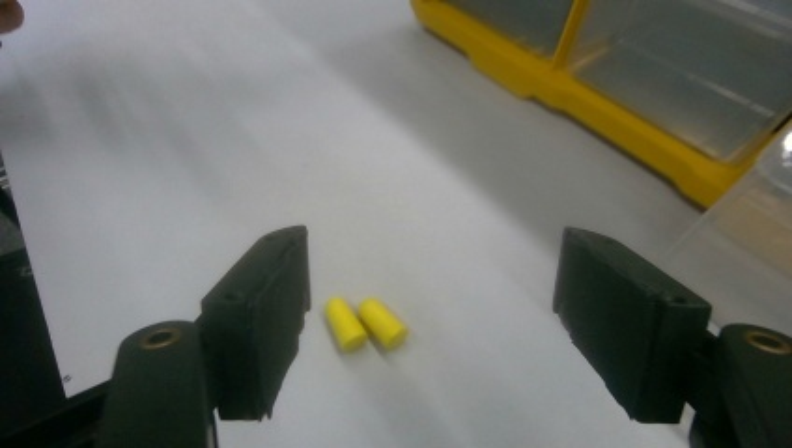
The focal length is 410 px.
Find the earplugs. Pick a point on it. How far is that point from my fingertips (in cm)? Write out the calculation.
Where the fingertips would meet: at (427, 247), depth: about 11.2 cm
Earplugs: at (365, 323), depth: about 18.4 cm
Ahead = object depth - fingertip depth = 18.4 - 11.2 = 7.2 cm
Right of the fingertips: about -2.2 cm
Down from the fingertips: about 3.9 cm
Straight-line distance = sqrt(ahead^2 + right^2 + down^2) = sqrt(7.2^2 + (-2.2)^2 + 3.9^2) = 8.5 cm
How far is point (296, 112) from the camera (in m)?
0.27
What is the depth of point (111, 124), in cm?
26.0
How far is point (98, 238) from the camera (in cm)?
20.7
